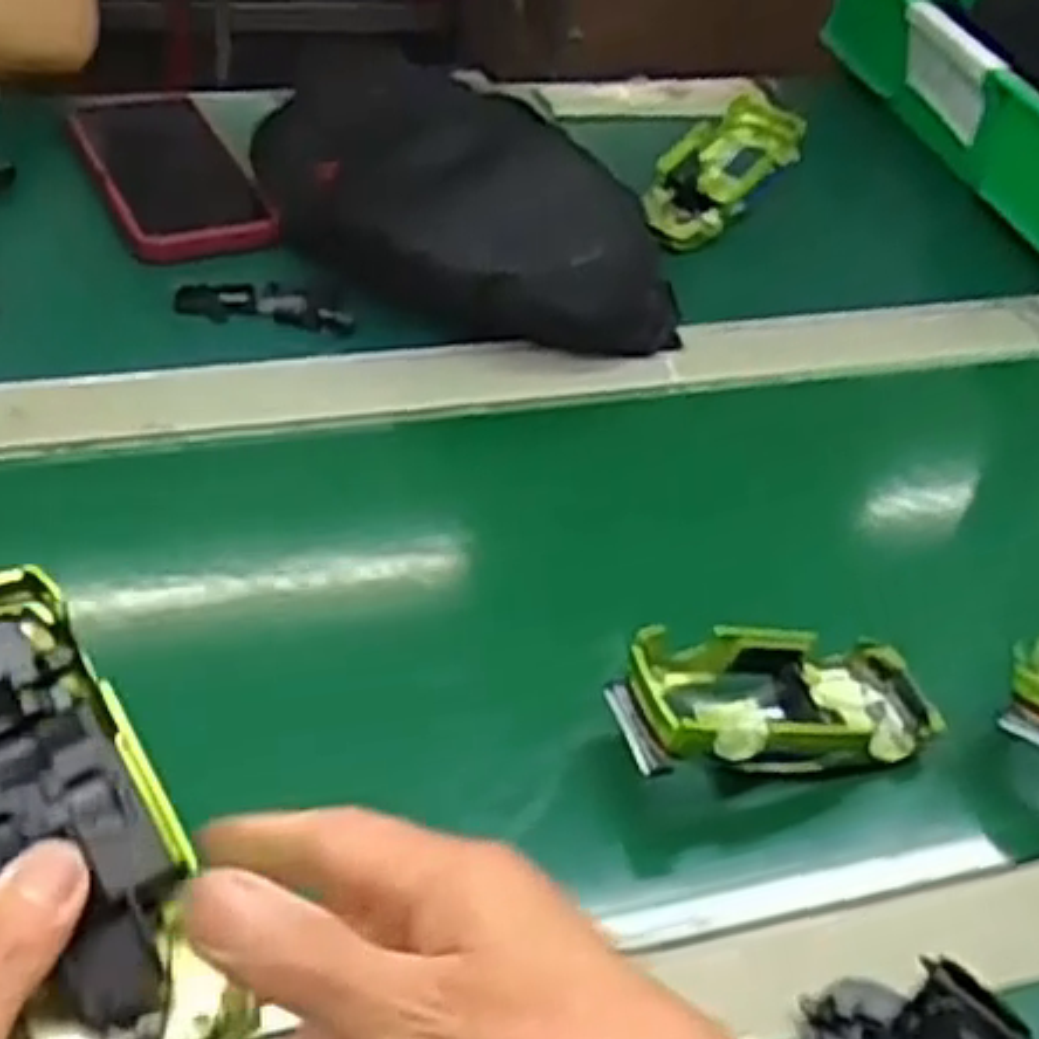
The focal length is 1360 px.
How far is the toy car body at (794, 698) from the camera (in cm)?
53.8
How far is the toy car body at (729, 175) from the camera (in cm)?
84.4
